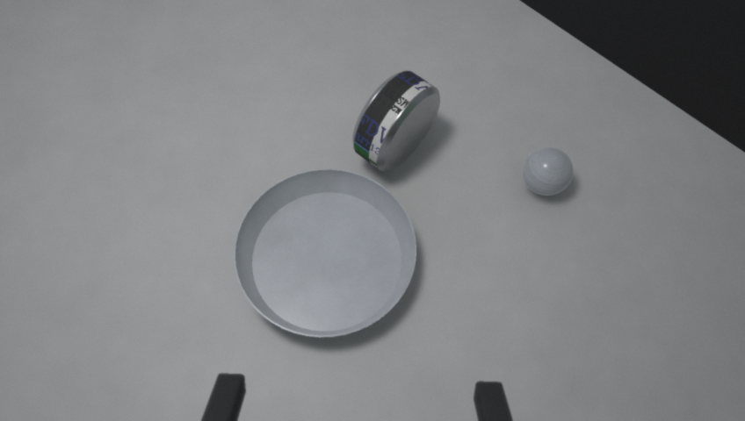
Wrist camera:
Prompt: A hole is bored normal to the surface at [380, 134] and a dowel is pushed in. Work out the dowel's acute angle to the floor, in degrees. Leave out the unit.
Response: 37

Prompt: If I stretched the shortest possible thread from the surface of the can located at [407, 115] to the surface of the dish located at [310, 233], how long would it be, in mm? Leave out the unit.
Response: 11

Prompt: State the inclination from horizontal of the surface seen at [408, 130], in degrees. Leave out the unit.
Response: 90

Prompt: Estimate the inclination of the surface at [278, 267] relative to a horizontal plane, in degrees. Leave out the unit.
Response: 0

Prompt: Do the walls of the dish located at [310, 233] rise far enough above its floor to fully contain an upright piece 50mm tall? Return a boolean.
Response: false

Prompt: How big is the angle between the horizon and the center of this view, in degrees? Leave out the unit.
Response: 63

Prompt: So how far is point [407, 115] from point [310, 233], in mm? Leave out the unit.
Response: 130

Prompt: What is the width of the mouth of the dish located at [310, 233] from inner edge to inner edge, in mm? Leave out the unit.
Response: 143

